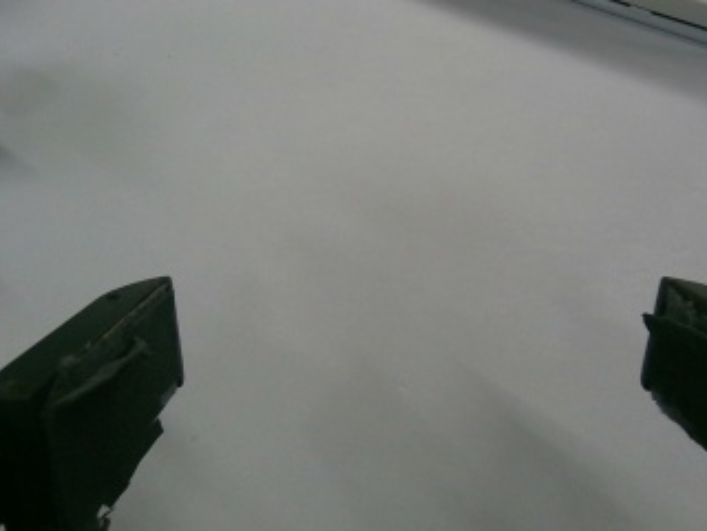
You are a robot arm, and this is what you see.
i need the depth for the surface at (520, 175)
17.7 cm

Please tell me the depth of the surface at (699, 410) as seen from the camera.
7.4 cm

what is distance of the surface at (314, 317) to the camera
14.7 cm

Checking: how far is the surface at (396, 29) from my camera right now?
23.5 cm

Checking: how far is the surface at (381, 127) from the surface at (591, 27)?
12.5 cm

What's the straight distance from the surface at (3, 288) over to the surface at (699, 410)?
18.9 cm

